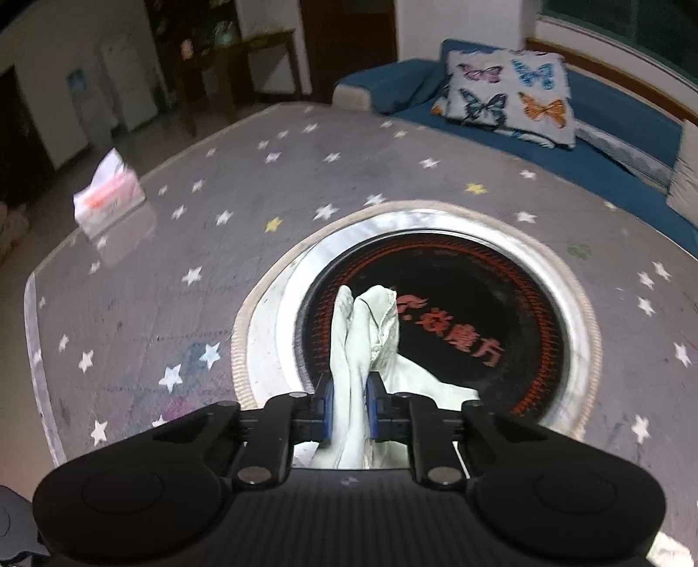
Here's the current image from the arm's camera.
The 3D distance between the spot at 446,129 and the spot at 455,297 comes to 48.3 inches.
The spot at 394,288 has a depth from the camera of 11.4 inches.
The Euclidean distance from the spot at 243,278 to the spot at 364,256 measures 4.8 inches.
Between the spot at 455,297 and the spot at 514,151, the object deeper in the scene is the spot at 514,151.
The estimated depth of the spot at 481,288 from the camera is 11.0 inches.
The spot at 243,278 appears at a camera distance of 12.1 inches.
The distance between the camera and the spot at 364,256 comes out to 12.5 inches.
